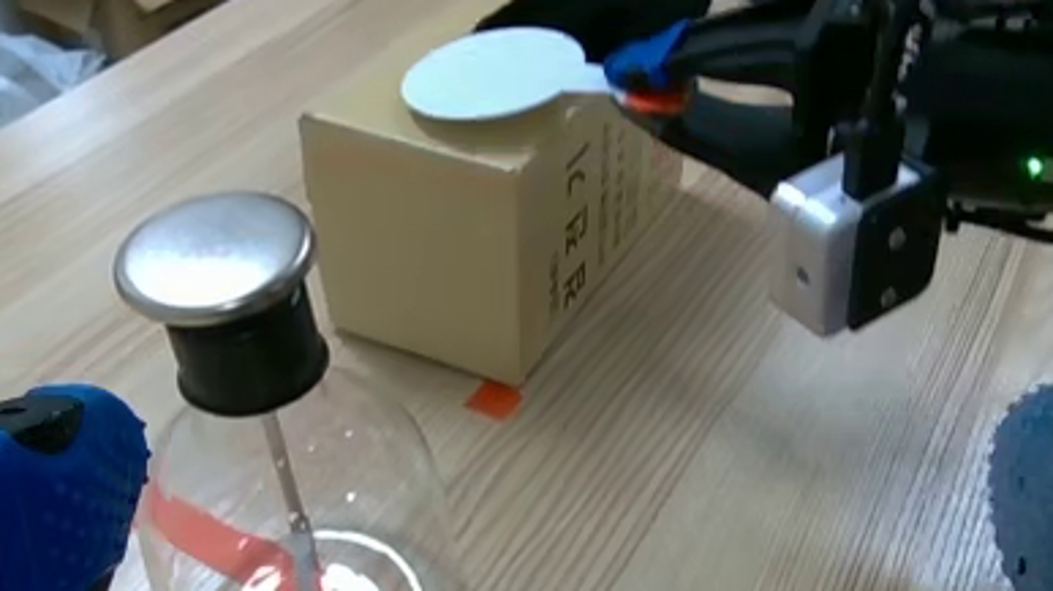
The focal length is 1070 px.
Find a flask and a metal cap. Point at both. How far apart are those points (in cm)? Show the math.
Flask: at (292, 518), depth ≈ 28.9 cm
Metal cap: at (213, 260), depth ≈ 25.3 cm
Difference in the image plane ≈ 6.7 cm
Depth difference = 28.9 - 25.3 = 3.6 cm
Distance = √(difference in the image plane² + depth difference²) = √(6.7² + 3.6²) = 7.6 cm
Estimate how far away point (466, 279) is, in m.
0.412
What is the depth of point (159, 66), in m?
0.670
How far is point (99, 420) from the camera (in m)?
0.105
